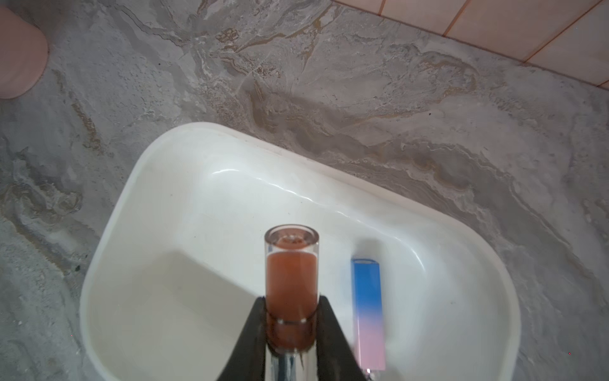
Prompt: the depth at the storage box near (172, 297)? Reply in plain English.
Response: It's roughly 19.3 cm from the lens.

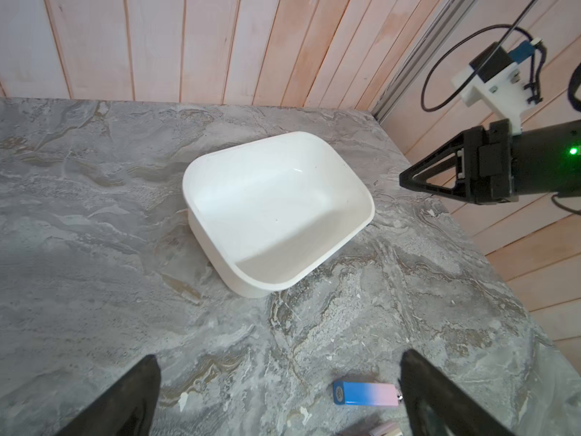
Prompt: the depth at the storage box near (272, 218)? Reply in plain English.
Response: It's roughly 34.0 cm from the lens.

